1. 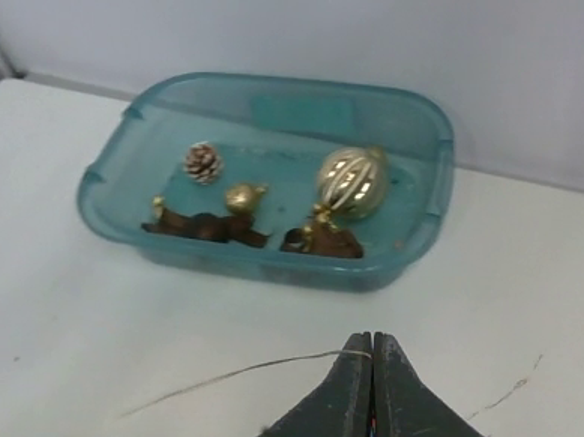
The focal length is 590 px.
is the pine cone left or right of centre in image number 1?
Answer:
Left.
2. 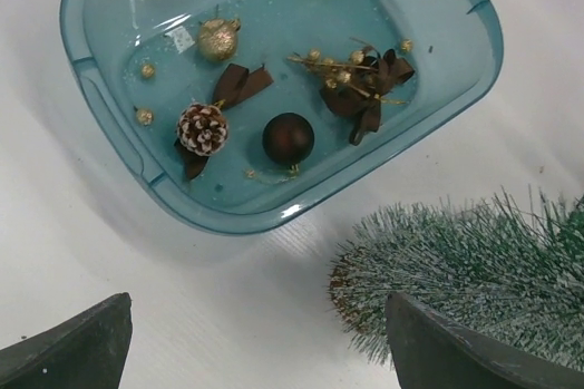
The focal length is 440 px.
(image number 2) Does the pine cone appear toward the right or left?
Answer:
Left.
